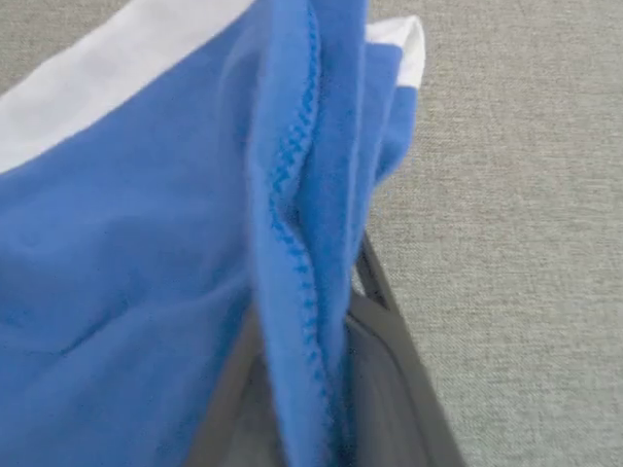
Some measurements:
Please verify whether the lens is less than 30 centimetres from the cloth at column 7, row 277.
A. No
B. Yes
B.
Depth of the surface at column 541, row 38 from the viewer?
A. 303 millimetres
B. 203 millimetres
B.
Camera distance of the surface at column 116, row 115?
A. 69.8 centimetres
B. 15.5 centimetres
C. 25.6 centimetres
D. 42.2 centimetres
B.
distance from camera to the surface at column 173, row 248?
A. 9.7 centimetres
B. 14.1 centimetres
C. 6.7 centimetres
B.
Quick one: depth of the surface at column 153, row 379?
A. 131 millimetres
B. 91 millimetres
A.
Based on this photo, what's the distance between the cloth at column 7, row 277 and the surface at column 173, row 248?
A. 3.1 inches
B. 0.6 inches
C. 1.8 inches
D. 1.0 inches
C.
